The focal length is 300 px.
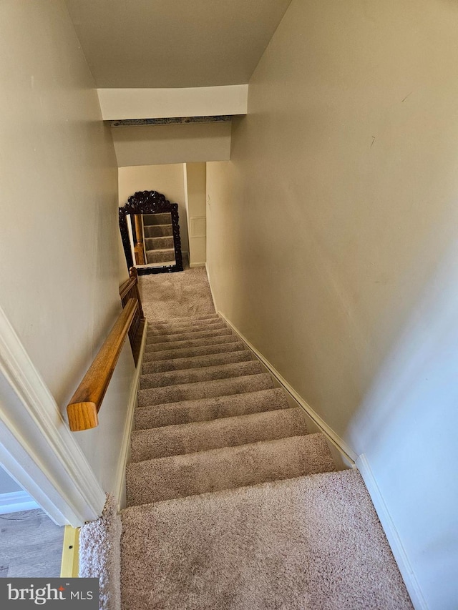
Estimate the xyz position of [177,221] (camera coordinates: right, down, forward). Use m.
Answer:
(-1.02, -1.65, 5.84)

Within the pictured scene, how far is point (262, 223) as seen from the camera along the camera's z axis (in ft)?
6.37

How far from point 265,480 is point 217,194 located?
134 inches

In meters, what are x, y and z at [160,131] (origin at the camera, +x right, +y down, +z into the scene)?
(-0.63, -1.60, 2.74)

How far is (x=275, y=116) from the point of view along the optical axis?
1.58 meters

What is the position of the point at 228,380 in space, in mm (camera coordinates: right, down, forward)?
(-2, 518, 2031)

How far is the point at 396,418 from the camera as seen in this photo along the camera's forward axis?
0.90 meters

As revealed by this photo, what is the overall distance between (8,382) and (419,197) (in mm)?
949

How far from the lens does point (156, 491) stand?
118 cm

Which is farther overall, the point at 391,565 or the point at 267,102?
the point at 267,102

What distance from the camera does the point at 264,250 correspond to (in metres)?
1.99

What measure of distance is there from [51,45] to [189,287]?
488 cm

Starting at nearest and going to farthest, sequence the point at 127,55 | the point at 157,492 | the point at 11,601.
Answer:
the point at 11,601, the point at 157,492, the point at 127,55

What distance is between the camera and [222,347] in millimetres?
2977

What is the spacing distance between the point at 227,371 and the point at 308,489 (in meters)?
1.24

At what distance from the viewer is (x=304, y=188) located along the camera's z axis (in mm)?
1291

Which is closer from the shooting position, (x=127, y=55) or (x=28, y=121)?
(x=28, y=121)

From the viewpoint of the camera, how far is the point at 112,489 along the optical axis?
1.05 m

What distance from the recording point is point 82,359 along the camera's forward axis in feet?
3.15

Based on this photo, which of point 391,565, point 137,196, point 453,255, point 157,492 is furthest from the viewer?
point 137,196

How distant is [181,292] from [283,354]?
13.5 feet

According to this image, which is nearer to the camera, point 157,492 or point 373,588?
point 373,588

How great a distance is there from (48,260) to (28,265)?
127 mm
